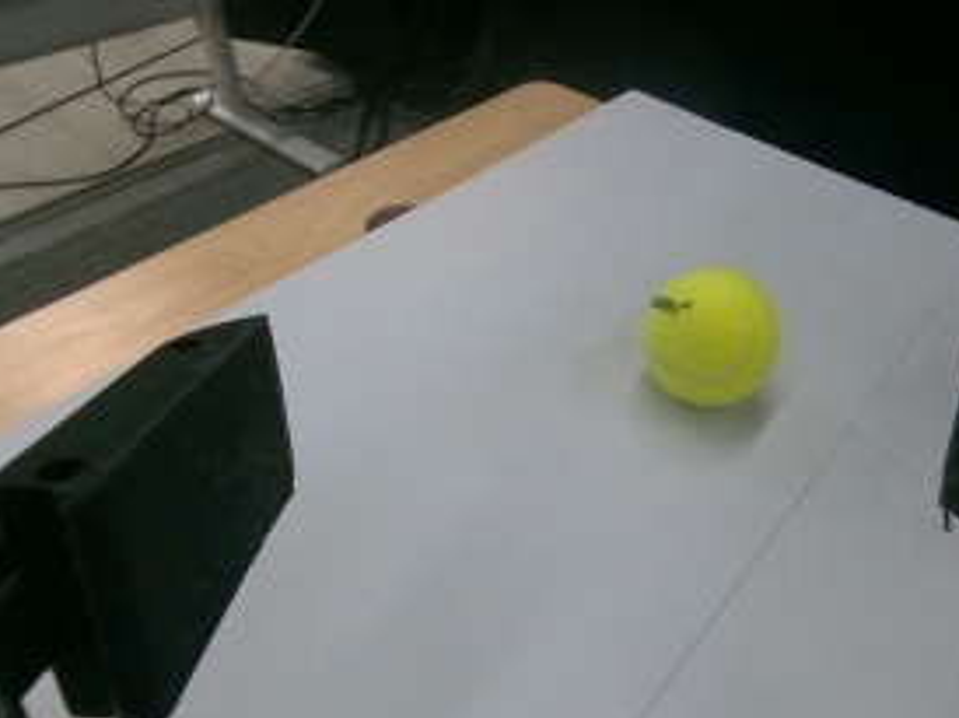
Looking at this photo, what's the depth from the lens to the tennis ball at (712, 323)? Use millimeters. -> Approximately 344 millimeters.
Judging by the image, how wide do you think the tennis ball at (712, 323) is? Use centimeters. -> Approximately 6.3 centimeters.
